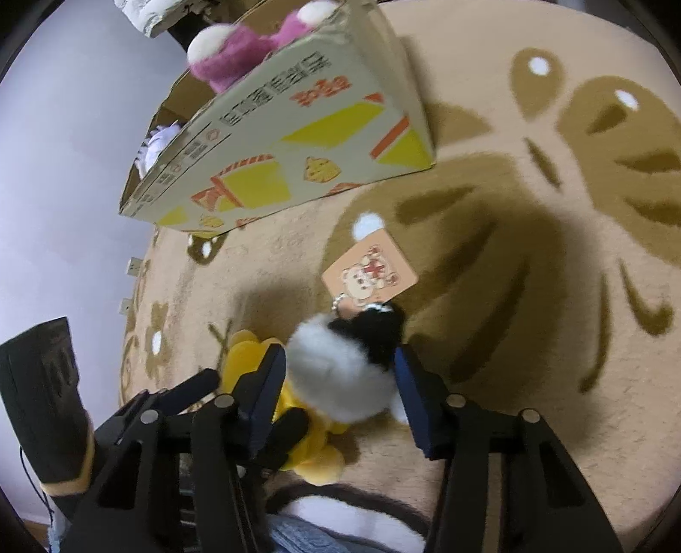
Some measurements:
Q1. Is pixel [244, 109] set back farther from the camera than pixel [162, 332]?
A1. Nope

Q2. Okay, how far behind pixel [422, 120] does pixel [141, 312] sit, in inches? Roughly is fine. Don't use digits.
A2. Nine inches

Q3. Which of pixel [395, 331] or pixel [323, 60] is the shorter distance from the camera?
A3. Pixel [323, 60]

